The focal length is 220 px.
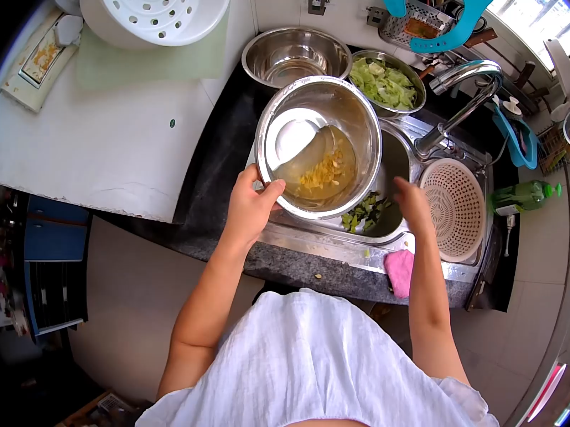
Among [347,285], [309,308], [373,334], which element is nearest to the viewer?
[373,334]

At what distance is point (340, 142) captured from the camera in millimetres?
429

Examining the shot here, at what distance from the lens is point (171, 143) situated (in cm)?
37.3

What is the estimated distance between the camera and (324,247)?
0.491 meters

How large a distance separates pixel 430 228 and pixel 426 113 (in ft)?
1.450

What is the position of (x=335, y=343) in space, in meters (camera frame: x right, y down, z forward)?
(0.065, 0.178, 0.255)

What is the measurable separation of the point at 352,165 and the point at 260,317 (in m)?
0.329

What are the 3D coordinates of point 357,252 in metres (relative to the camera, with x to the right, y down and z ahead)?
(0.165, 0.092, 0.480)

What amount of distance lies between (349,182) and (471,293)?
0.532 meters

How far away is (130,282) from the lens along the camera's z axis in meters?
1.893

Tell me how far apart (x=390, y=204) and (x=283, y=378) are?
1.978 ft

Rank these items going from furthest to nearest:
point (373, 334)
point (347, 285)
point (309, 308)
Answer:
point (347, 285)
point (309, 308)
point (373, 334)

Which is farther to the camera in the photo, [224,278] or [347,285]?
[347,285]

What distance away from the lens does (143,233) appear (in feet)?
1.677

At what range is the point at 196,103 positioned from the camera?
0.404m

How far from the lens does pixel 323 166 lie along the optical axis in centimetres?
43.3

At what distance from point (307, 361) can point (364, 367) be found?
0.068 meters

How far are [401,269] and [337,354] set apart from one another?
0.329m

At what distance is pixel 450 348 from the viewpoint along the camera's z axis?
208mm

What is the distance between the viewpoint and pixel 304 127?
51.4cm

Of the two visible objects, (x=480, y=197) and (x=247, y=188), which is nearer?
(x=247, y=188)

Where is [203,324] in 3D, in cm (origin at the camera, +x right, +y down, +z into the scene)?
(-12.0, 15.8, 26.9)
